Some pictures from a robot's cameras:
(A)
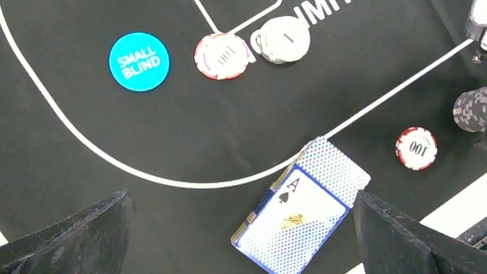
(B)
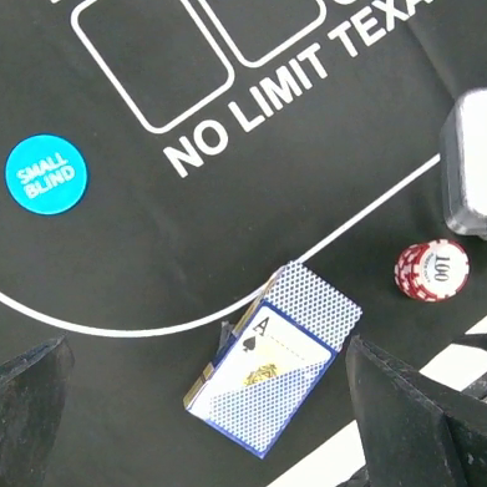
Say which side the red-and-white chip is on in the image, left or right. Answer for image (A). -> right
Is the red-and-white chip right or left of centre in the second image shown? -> right
